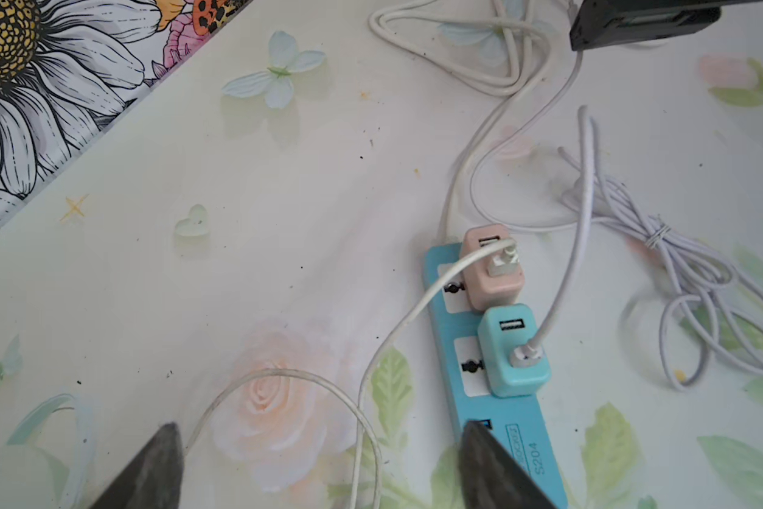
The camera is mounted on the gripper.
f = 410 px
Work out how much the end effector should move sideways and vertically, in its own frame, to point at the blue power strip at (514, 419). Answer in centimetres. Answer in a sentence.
To center the blue power strip at (514, 419) on the tool axis, the gripper moves 11.3 centimetres to the right and 12.3 centimetres down.
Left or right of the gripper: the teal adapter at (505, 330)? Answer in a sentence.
Measured against the claw, the teal adapter at (505, 330) lies right.
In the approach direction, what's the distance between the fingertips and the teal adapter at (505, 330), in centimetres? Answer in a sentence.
The forward offset of the teal adapter at (505, 330) from the gripper's fingertips along the approach axis is 11.3 centimetres.
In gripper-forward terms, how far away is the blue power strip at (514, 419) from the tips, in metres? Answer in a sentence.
Depth-wise, along the approach, the blue power strip at (514, 419) lies in front of the fingers by 0.104 metres.
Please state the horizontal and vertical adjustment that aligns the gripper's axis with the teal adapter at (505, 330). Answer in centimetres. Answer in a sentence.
To center the teal adapter at (505, 330) on the tool axis, the gripper moves 10.0 centimetres to the right and 6.7 centimetres down.
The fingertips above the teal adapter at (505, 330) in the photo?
No.
